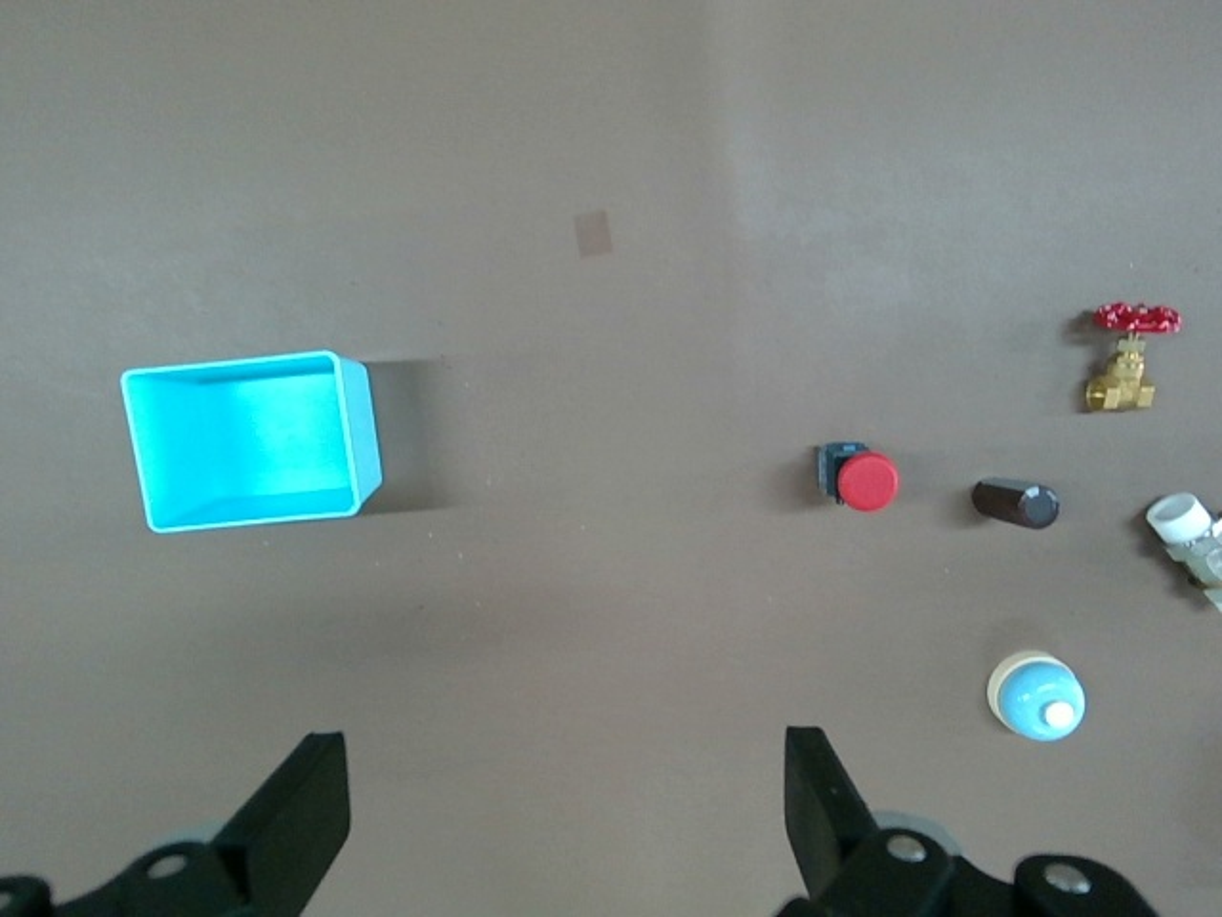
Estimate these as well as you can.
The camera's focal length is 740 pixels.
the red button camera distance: 472 millimeters
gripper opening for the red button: 37 millimeters
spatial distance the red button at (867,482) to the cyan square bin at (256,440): 439 millimeters
